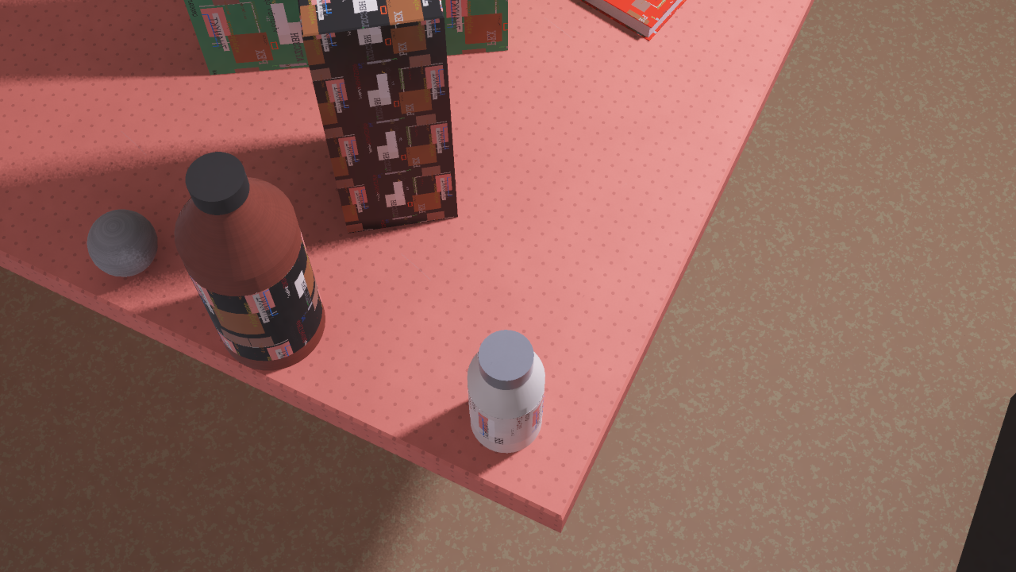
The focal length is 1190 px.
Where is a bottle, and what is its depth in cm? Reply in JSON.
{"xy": [506, 392], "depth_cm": 64.8}
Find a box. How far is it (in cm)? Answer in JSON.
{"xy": [383, 107], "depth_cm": 67.0}
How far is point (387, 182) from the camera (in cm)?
73.8
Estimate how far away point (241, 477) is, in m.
1.350
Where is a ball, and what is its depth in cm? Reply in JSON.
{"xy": [122, 242], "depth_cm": 73.6}
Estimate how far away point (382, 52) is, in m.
0.628
